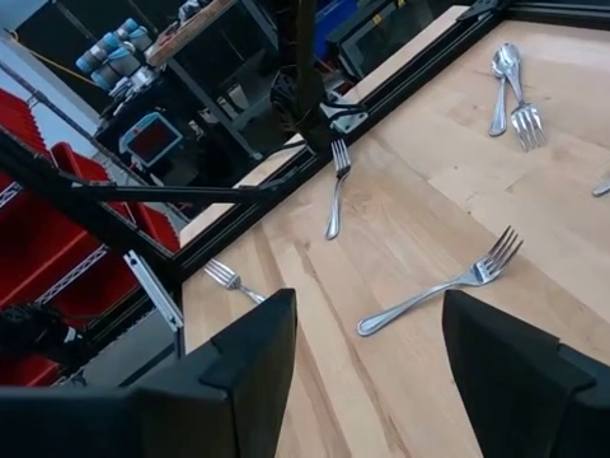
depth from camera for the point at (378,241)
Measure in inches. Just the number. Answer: 20.1
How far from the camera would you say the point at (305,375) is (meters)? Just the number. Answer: 0.444
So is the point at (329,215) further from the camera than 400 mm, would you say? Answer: Yes.
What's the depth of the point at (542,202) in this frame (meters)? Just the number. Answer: 0.398
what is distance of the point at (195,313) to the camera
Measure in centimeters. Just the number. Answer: 65.7
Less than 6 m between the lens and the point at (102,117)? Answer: Yes.
